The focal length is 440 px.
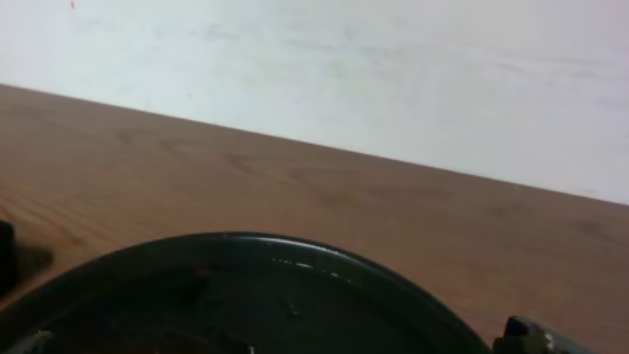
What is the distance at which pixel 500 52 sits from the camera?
1.759 ft

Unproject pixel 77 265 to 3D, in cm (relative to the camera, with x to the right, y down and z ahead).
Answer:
(-21.0, 7.8, 36.8)

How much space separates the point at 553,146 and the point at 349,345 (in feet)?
1.257

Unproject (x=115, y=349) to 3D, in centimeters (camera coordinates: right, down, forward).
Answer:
(-13.8, 11.9, 28.9)

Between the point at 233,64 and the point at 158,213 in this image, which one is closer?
the point at 158,213

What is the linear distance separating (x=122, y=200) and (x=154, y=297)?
0.176 m

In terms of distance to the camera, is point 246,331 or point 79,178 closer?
point 246,331

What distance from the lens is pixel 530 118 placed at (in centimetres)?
55.1

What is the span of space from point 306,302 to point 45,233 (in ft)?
0.880

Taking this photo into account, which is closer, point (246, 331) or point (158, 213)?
point (246, 331)

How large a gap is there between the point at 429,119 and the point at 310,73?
0.168m

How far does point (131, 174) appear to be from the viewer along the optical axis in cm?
52.9

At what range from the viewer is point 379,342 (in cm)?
32.0

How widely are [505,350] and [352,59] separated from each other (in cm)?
52.7

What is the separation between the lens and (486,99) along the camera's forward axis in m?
0.558

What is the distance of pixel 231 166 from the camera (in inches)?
22.38

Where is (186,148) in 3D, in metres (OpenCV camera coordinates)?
(-0.180, -0.040, 0.607)

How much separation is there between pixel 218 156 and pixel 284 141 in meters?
0.109

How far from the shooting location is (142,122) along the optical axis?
2.260 feet

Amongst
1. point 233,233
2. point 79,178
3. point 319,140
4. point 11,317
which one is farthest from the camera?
point 319,140

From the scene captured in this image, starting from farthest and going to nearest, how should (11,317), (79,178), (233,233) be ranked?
1. (79,178)
2. (233,233)
3. (11,317)

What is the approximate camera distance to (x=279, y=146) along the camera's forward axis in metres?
0.634

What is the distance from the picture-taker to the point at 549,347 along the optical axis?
82mm
